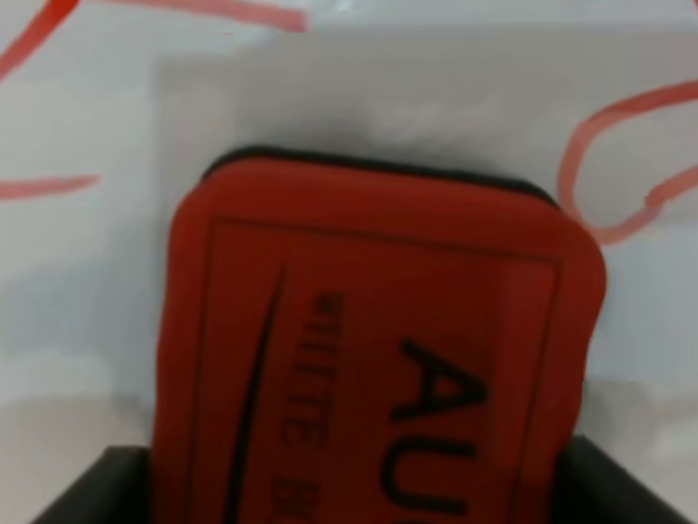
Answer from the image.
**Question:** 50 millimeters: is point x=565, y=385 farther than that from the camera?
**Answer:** yes

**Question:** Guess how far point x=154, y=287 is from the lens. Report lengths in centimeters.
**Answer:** About 13.4 centimeters.

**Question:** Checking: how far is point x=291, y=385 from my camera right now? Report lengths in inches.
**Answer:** Around 4.3 inches.

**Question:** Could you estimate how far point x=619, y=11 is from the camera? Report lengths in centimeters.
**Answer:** Depth: 12.5 centimeters.

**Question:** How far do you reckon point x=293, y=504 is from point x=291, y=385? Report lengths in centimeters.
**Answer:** About 1.6 centimeters, straight-line.

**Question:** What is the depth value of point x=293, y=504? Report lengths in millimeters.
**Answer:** Its depth is about 110 millimeters.

